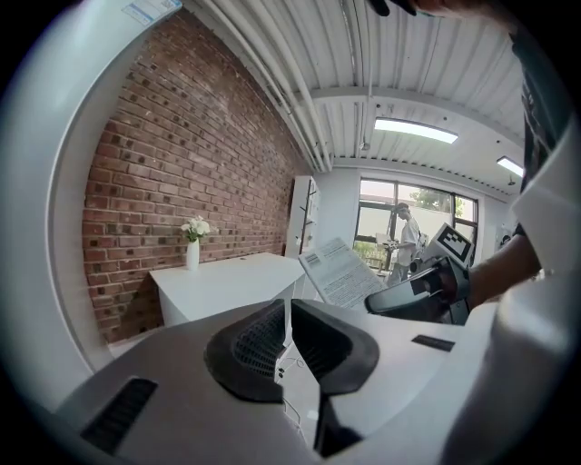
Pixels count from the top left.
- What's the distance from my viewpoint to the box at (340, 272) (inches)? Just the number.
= 8
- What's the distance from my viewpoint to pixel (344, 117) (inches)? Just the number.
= 65
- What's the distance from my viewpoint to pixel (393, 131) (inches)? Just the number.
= 62
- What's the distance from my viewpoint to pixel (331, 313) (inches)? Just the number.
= 3
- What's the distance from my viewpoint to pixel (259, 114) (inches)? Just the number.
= 44
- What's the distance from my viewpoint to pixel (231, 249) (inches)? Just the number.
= 44
